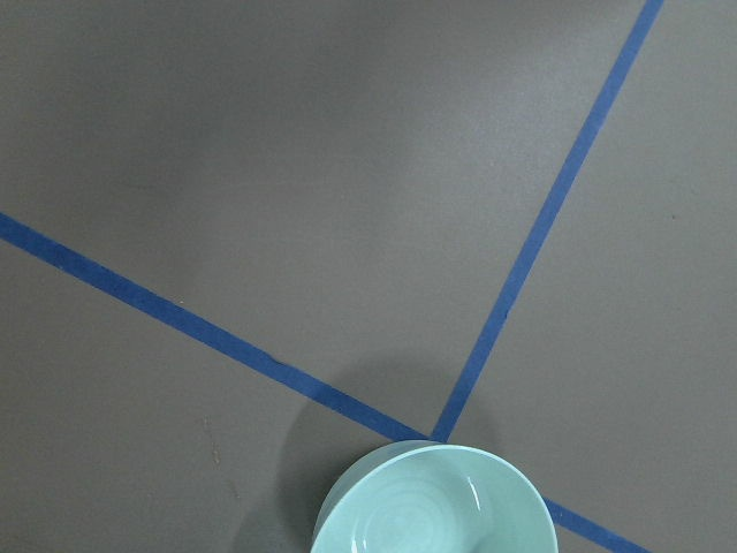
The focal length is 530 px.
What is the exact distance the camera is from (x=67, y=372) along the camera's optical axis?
24.2cm

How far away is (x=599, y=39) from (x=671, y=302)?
0.520 ft

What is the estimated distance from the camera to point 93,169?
244 millimetres

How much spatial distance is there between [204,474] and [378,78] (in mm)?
214

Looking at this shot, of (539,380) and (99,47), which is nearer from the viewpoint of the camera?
(99,47)

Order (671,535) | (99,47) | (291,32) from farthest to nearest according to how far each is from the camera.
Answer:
(671,535), (291,32), (99,47)

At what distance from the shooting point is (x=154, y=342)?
9.87 inches

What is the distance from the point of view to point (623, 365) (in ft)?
1.012

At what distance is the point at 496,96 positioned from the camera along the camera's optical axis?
29.0 centimetres

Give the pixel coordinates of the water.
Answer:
(428, 522)

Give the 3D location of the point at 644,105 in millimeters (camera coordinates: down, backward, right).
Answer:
(-101, -312, 161)

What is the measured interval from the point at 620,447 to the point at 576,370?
54 mm

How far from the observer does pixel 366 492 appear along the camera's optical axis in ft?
0.873

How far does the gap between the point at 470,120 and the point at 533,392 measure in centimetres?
15.2

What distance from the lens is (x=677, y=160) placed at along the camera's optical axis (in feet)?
1.041

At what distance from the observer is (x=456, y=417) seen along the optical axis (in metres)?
0.285

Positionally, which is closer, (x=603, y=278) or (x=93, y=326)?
(x=93, y=326)

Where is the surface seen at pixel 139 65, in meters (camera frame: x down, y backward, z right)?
(-0.100, -0.249, -0.107)
